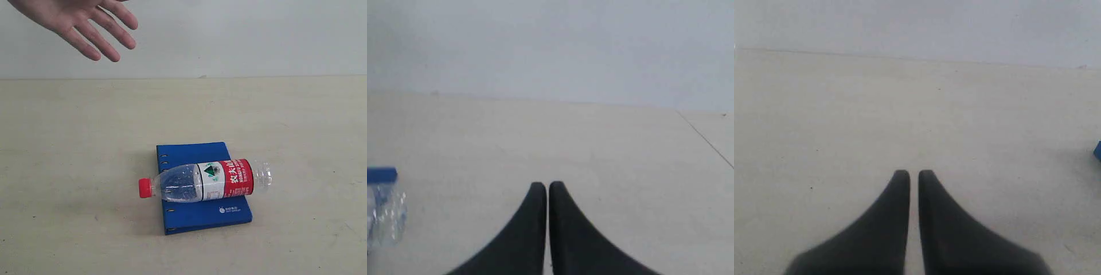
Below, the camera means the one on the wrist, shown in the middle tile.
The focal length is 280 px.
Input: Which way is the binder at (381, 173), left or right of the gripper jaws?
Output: left
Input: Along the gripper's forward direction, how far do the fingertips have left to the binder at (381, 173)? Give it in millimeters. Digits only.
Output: 262
